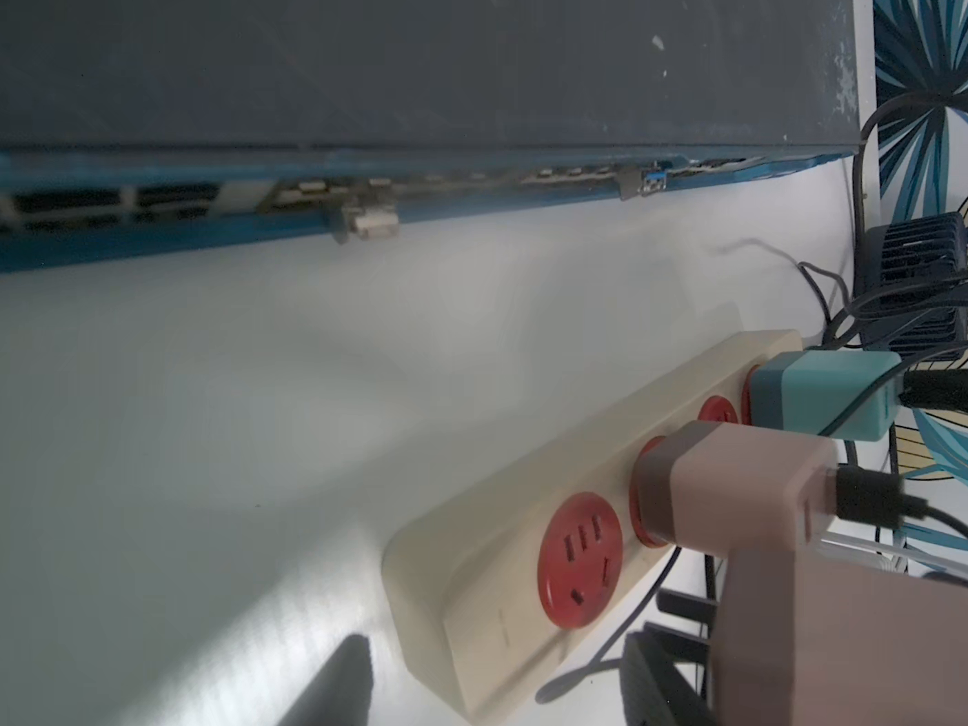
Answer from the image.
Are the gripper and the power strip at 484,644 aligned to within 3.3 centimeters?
Yes
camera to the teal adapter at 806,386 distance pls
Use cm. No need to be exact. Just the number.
18
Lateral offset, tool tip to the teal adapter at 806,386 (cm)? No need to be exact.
right 12
